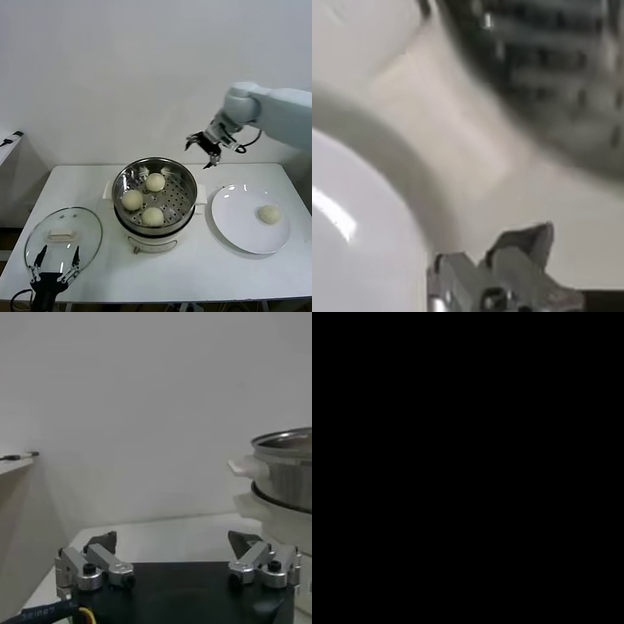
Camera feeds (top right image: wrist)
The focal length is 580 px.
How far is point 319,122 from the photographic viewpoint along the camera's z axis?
47.8 centimetres

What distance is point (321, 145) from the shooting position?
465 mm

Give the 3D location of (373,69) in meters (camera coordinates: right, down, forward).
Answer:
(-0.069, -0.067, 0.475)

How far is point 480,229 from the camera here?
50.6cm

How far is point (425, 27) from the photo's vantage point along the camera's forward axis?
1.553ft

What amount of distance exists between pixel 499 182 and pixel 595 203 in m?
0.088

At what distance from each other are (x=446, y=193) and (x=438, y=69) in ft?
0.328

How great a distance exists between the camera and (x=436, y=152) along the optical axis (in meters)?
0.491

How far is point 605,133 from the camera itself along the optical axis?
0.352m

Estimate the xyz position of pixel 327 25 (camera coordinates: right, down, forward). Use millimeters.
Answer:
(-100, -98, 466)

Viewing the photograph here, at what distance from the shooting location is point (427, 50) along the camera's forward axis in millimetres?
476

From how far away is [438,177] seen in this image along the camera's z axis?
49.5 centimetres

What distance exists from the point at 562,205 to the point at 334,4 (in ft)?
0.794

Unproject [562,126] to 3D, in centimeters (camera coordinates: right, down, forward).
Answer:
(5.7, -1.8, 34.8)

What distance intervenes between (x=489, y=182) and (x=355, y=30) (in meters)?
0.157

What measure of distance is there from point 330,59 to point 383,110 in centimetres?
5.3

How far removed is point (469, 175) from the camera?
49.7cm
